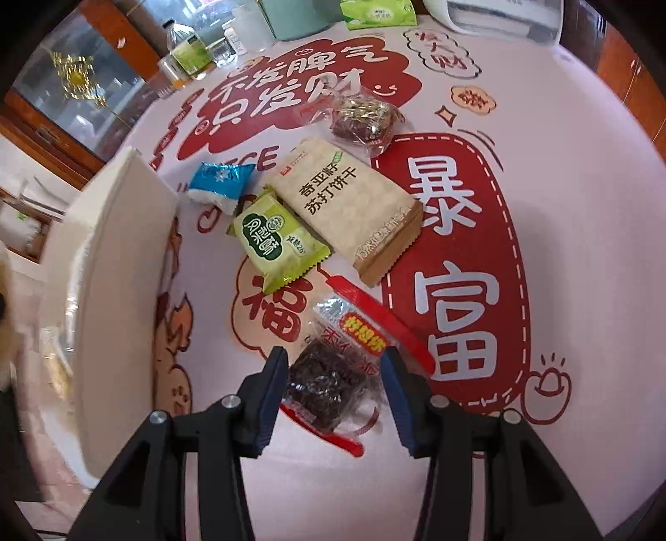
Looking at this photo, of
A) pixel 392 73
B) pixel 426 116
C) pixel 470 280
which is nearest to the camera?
pixel 470 280

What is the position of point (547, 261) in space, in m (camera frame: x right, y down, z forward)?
(0.143, -0.016, 0.126)

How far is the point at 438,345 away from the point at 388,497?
3.97 inches

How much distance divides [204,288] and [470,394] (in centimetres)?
20.4

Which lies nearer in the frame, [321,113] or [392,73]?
[321,113]

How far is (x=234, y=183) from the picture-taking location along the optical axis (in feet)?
0.629

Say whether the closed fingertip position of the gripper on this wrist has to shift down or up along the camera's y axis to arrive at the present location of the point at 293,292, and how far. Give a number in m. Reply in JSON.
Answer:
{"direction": "up", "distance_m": 0.032}

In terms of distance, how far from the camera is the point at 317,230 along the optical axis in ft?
0.530

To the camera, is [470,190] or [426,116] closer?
[470,190]

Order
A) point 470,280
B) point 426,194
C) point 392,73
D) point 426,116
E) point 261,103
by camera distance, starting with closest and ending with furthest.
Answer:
point 470,280 → point 426,194 → point 426,116 → point 392,73 → point 261,103

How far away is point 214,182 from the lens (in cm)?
19.3

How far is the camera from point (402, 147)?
0.176m

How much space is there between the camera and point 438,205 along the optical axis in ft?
0.513

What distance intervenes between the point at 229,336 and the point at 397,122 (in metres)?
0.207

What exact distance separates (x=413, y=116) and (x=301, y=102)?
127mm

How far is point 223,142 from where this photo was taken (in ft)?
0.795

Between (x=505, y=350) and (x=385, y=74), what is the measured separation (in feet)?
0.984

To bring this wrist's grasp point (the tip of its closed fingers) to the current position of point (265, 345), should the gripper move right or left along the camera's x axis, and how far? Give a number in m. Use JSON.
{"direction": "left", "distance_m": 0.046}

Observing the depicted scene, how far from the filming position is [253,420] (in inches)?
2.79

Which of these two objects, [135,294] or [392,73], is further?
[392,73]

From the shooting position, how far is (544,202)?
5.31 inches

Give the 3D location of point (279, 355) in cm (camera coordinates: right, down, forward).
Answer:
(-2.4, 3.0, 10.7)

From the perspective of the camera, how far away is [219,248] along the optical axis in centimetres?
19.4

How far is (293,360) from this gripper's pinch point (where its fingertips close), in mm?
36

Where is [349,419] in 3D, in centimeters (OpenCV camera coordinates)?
(0.9, 7.8, 13.5)

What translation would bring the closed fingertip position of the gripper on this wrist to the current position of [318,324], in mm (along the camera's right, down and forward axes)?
(-10, -15, 16)

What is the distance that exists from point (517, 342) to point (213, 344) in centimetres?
20.6
